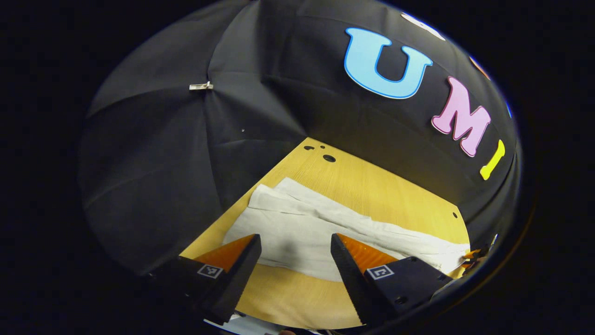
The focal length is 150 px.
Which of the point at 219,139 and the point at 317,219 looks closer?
the point at 317,219

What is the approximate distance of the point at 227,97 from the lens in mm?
509

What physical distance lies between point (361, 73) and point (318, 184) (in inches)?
17.31

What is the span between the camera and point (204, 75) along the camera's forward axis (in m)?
0.394

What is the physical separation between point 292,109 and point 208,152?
16.73 inches

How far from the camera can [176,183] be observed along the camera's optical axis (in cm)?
43.6

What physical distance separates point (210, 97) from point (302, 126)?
0.448 m

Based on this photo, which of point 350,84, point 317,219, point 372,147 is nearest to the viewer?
point 317,219

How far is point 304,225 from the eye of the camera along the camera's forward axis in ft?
0.912

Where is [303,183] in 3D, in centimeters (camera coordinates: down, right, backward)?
(4.3, 1.4, -41.7)

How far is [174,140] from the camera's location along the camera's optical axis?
0.397 meters

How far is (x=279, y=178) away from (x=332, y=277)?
302mm

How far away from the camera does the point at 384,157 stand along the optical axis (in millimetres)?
591

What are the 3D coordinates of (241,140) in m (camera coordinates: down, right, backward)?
(-0.160, -0.275, -0.673)

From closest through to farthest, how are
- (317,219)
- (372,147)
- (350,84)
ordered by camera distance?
(317,219) < (350,84) < (372,147)

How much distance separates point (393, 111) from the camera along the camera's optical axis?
0.425 metres

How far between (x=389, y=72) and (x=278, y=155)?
0.673 metres

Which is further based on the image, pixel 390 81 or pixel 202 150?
pixel 202 150

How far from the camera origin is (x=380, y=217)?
1.214ft

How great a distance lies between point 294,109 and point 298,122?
0.077m

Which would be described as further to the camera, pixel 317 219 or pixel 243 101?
pixel 243 101

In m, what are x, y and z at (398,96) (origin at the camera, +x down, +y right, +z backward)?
(-0.282, 0.338, -0.358)

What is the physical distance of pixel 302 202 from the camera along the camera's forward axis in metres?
0.330
